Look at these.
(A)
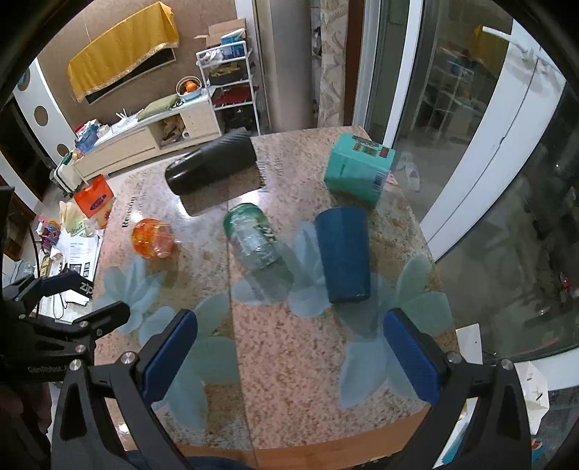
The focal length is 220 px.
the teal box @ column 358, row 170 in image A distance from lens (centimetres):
29.9
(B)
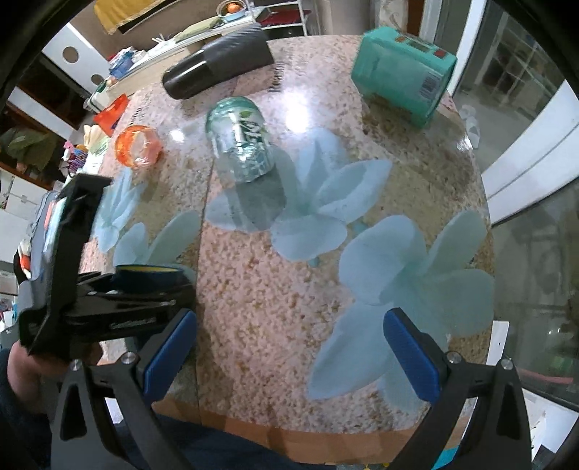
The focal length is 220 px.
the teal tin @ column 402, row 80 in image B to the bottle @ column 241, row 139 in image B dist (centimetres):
16.5
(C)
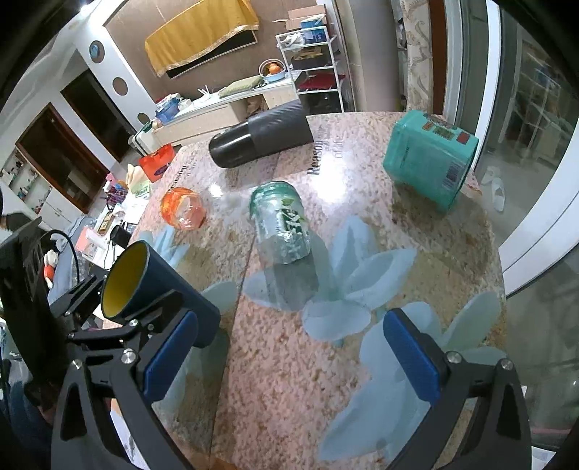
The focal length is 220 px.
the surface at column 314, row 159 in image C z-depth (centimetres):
33.9
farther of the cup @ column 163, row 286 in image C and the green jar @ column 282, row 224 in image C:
green jar
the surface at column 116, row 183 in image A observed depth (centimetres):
158.0
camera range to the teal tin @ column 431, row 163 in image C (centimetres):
18.2
